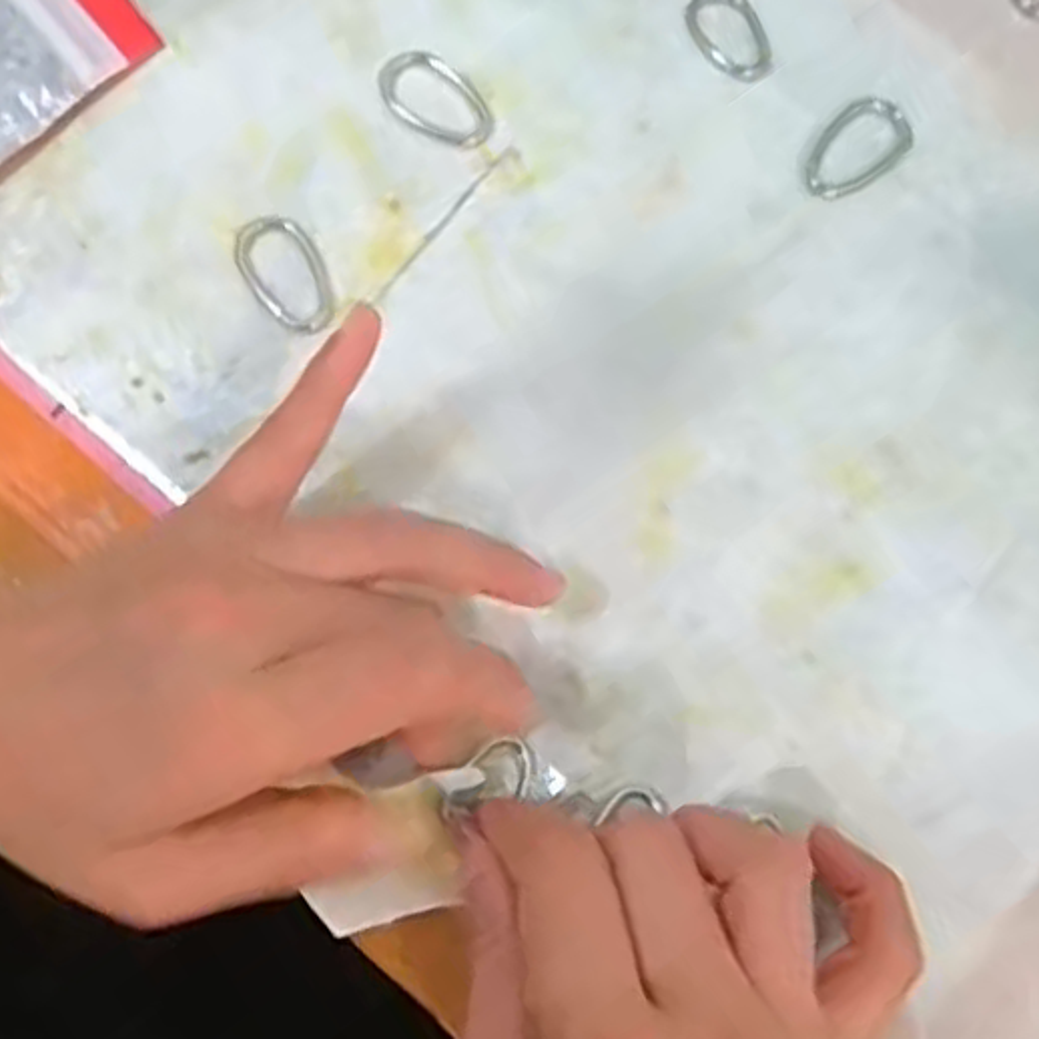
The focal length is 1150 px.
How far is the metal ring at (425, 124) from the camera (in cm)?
31.7
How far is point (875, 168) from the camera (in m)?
0.309
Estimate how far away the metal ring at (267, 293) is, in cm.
30.4
